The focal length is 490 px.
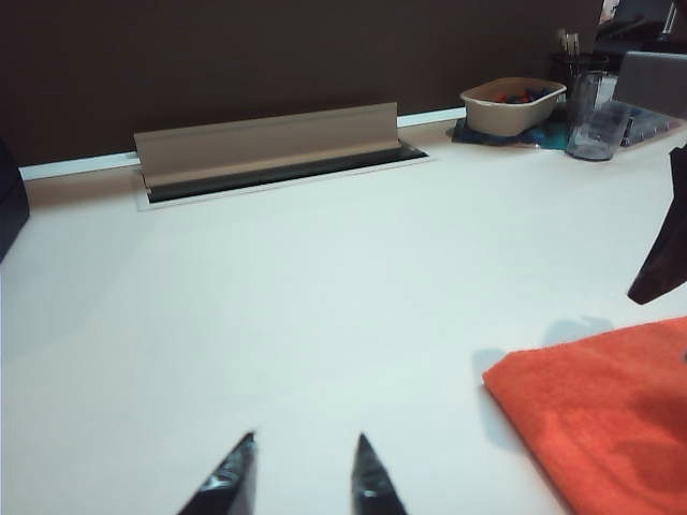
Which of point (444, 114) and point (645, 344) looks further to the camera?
point (444, 114)

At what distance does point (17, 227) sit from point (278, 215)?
0.859 feet

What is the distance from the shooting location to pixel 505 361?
12.13 inches

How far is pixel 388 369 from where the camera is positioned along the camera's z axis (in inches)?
13.02

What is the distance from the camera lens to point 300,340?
0.357 metres

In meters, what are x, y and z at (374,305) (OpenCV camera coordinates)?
(0.017, 0.038, 0.392)

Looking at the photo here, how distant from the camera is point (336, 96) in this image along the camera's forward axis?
724 mm

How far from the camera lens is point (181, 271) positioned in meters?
0.437

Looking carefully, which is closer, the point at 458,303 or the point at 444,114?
the point at 458,303

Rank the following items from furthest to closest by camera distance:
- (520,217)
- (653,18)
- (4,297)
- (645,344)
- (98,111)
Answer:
(653,18) → (98,111) → (520,217) → (4,297) → (645,344)

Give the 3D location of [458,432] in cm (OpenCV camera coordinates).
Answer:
(6.2, 10.2, 28.7)

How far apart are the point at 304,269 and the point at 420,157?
12.74 inches

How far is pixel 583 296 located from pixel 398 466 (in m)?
0.226

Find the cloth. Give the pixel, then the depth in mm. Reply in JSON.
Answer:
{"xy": [601, 408], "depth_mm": 279}

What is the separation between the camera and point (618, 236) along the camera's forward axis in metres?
0.486

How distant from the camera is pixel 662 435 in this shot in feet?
0.869

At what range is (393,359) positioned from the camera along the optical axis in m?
0.339

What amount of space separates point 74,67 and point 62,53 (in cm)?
1.8
